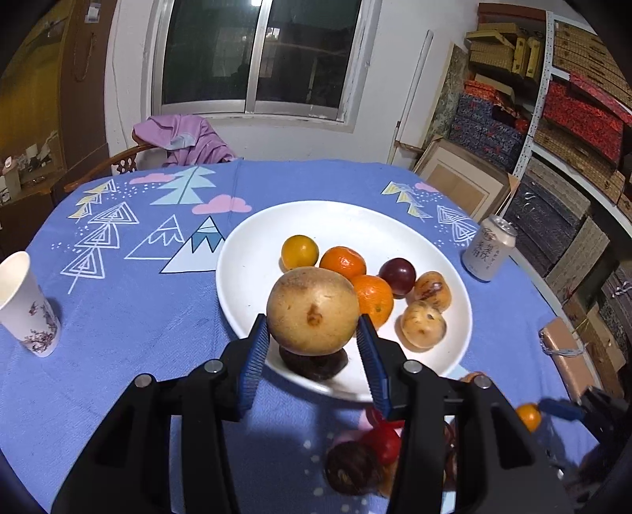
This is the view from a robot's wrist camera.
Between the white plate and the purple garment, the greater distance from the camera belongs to the purple garment.
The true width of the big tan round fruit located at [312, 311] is 4.5 cm.
